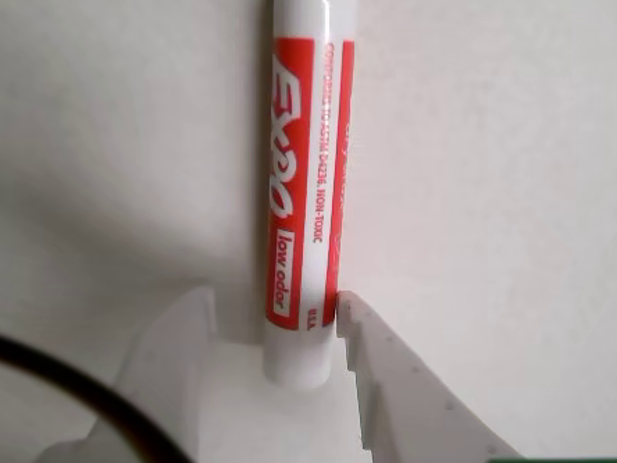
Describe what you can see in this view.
A red and white Expo low odor marker stands out against a plain, pale surface. Two light-colored gripper fingers reach in from the bottom on either side of its lower end. A dark curved cable-like strip crosses the lower left corner, and a bit of green shows at the lower right.
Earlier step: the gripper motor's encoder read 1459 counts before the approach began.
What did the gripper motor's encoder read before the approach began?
It read 1459 counts.
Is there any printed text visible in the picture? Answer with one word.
Yes
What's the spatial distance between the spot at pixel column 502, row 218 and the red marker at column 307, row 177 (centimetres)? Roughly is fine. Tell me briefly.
About 5 centimetres.
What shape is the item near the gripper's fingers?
A long, thin cylinder.
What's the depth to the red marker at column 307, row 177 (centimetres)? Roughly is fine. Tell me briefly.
That's 11 centimetres.
